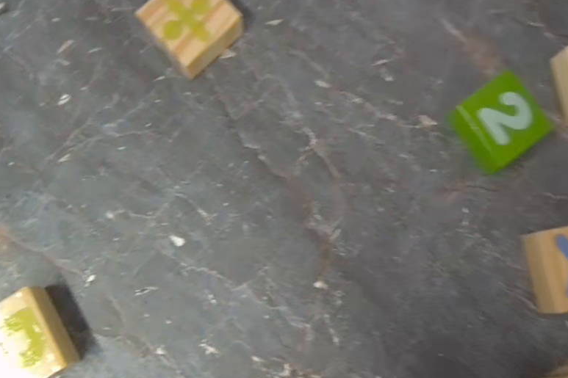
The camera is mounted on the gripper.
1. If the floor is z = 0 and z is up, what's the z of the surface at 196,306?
Its height is 0.0 centimeters.
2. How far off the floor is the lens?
It's 19.9 centimeters up.
